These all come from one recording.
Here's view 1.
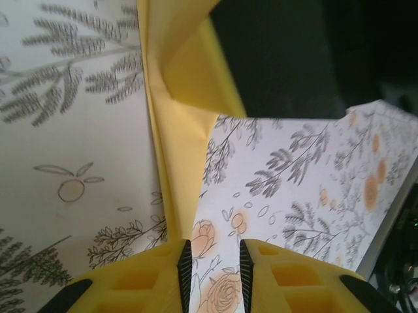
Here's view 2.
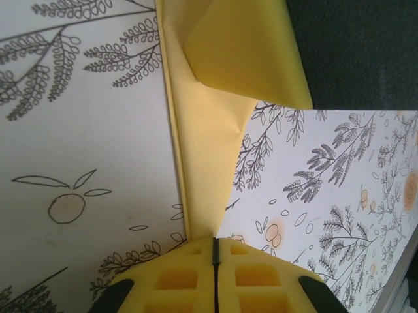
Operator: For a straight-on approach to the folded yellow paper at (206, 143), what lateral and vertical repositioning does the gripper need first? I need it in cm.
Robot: Left: 0.4 centimeters, then up: 3.7 centimeters.
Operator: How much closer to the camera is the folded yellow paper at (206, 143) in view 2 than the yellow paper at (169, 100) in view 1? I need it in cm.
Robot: 2.4 centimeters.
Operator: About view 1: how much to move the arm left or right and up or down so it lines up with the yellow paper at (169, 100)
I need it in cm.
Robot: Left: 2.1 centimeters, then up: 4.5 centimeters.
